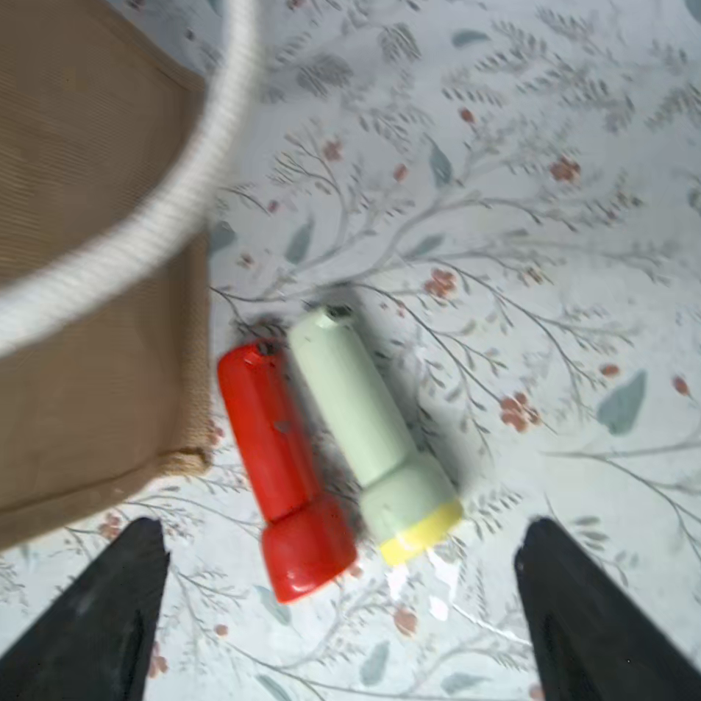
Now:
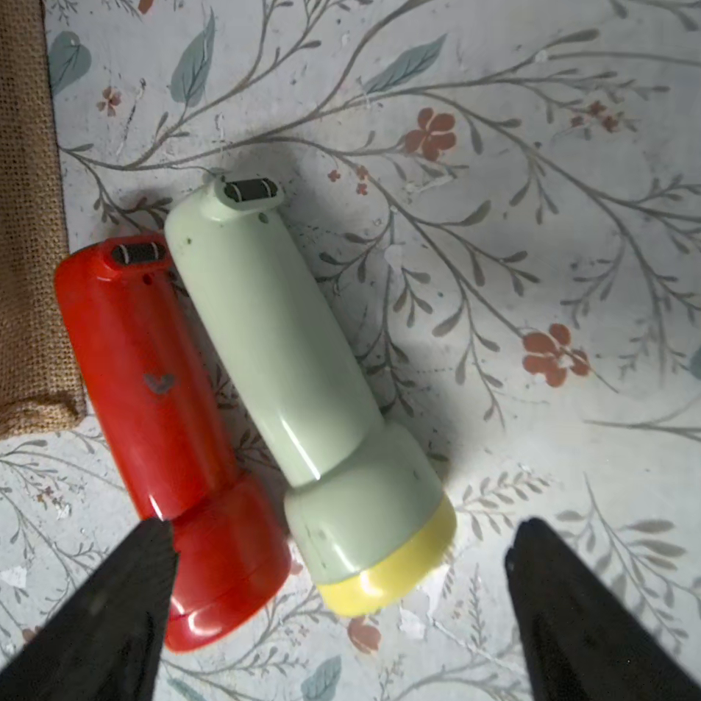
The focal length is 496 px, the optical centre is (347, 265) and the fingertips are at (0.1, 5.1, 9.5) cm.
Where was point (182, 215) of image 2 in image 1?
[303, 324]
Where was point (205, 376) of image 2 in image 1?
[305, 427]
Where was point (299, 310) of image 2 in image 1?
[370, 382]
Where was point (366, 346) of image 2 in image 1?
[405, 409]
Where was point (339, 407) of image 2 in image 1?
[392, 436]
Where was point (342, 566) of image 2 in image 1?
[397, 527]
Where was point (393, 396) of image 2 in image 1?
[422, 442]
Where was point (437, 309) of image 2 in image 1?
[447, 385]
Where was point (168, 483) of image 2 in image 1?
[283, 491]
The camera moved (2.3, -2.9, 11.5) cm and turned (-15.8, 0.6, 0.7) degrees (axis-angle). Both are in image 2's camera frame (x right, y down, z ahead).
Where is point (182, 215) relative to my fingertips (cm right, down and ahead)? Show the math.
Match in image 1: (303, 324)
Lens distortion: small
Without the rotation = (303, 324) rotated by (15.8, -0.6, -0.7) degrees = (297, 187)
Parallax in x = 297 - 182 = 115 px
Pixels from centre = 297 - 347 = -50 px
Depth = (focal length · move right - pixels from centre · move ahead) / parallax = (496 · 2.3 - (-50) · 11.5) / 115 = (1140.8 - (-575)) / 115 = 1715.8 / 115 = 14.9 cm
Right of the camera = (x - centre x) · depth / focal length = (182 - 347) · 14.9 / 496 = -5.0 cm
Down from the camera = (y - centre y) · depth / focal length = (215 - 265) · 14.9 / 496 = -1.5 cm
Offset = (right, down, depth) - fingertips = (-5.0, -1.5, 14.9) - (0.1, 5.1, 9.5) = (-5.1, -6.6, 5.4) cm
Between the fingers? no
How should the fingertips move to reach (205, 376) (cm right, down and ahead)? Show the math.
Match in image 1: (305, 427)
Lens distortion: small
Without the rotation = (305, 427) rotated by (15.8, -0.6, -0.7) degrees = (303, 285)
Parallax in x = 303 - 205 = 98 px
Pixels from centre = 303 - 347 = -44 px
Depth = (focal length · move right - pixels from centre · move ahead) / parallax = (496 · 2.3 - (-44) · 11.5) / 98 = (1140.8 - (-506)) / 98 = 1646.8 / 98 = 16.8 cm
Right of the camera ≈ -4.8 cm
Down from the camera ≈ 3.5 cm
Offset = (right, down, depth) - fingertips = (-4.8, 3.5, 16.8) - (0.1, 5.1, 9.5) = (-4.9, -1.6, 7.3) cm
Between the fingers? no
